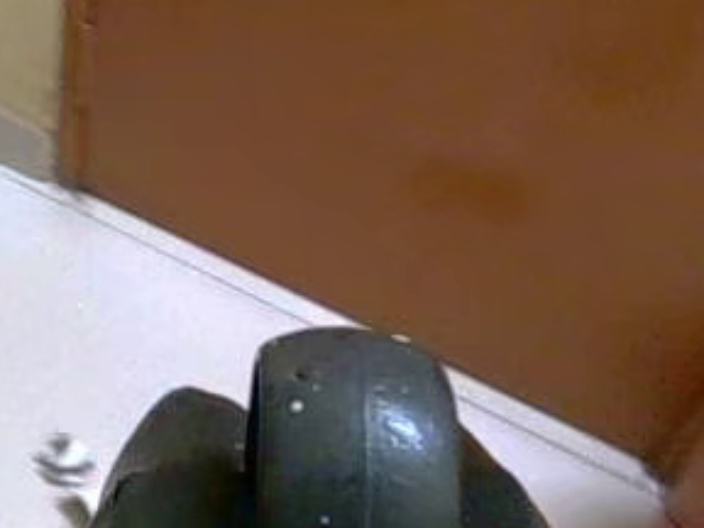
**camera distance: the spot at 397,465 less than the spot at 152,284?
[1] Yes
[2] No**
1

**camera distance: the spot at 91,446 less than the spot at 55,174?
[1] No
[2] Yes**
2

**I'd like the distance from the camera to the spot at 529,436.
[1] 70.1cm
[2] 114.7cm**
2

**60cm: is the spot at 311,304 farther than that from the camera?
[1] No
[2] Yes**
2

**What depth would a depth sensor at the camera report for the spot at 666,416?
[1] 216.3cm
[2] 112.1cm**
2

